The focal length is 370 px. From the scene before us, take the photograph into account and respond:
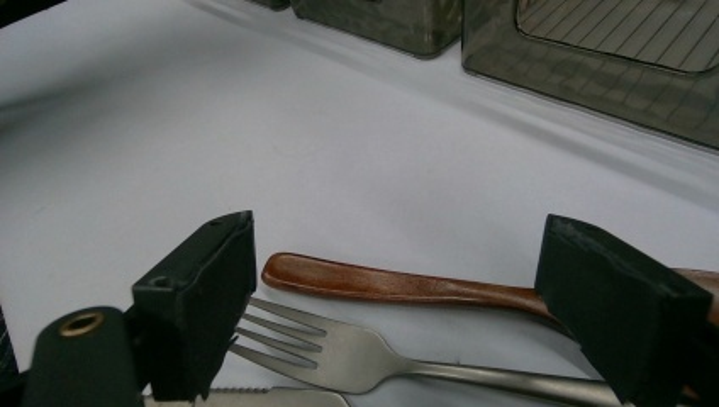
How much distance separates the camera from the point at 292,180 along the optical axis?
19.4 cm

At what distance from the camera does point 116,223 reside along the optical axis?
7.86 inches

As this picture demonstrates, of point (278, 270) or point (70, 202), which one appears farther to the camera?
point (70, 202)

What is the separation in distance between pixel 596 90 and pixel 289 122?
164 millimetres

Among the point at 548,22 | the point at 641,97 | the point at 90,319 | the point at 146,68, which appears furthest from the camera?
the point at 146,68

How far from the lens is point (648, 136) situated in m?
0.167

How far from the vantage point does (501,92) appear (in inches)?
8.08

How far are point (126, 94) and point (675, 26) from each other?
376mm

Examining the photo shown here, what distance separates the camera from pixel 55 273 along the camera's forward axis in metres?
0.185

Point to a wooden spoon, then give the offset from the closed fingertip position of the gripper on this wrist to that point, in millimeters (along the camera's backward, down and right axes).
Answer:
[382, 284], offset (-29, 24, 0)

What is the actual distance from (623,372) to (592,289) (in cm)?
1.6

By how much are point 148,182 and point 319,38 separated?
6.41 inches

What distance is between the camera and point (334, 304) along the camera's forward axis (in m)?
0.146

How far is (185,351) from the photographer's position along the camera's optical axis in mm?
61

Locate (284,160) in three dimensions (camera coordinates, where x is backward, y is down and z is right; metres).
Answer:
(-0.205, -0.024, -0.042)

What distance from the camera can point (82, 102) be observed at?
29.5 cm

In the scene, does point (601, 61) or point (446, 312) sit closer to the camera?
point (446, 312)

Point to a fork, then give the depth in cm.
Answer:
[356,356], 12.9 cm

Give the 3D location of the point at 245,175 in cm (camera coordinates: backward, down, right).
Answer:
(-20.3, -1.5, -6.3)
